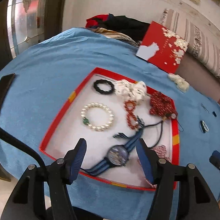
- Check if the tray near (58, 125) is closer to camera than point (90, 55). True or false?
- True.
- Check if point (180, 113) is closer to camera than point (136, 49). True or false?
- True.
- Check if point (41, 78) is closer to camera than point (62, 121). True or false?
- False.
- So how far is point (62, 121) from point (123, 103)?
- About 5.8 inches.
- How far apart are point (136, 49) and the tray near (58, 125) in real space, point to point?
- About 22.4 inches.
